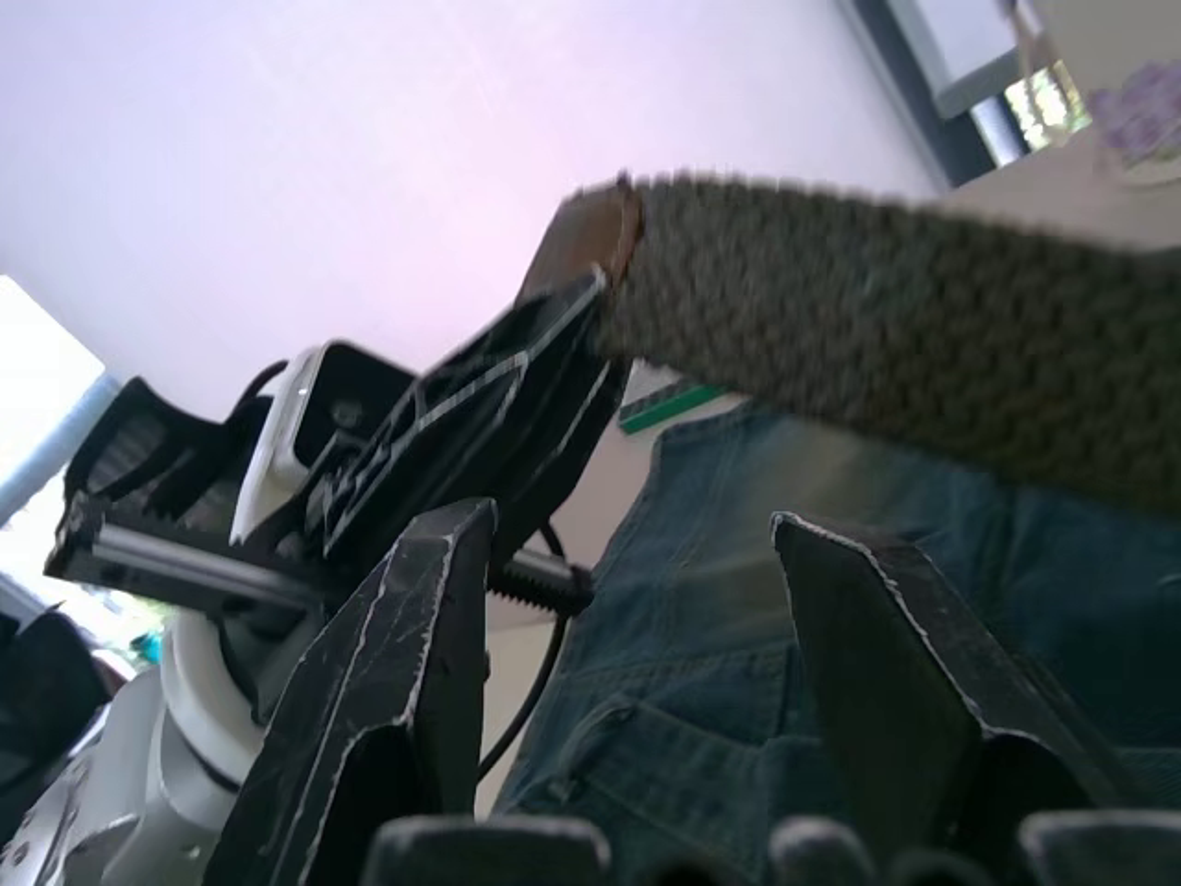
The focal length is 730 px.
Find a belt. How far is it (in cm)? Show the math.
Pixel: (886, 333)
Edges: (844, 427), (891, 202)
Span in pixels = √((891 − 844)² + (427 − 202)²) = 230 px
True span ≈ 2.9 cm
Depth = focal length × true span / span in pixels = 730 × 2.9 / 230 = 9.2 cm
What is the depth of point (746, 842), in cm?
25.2
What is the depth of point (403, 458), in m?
0.124
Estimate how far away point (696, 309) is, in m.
0.108
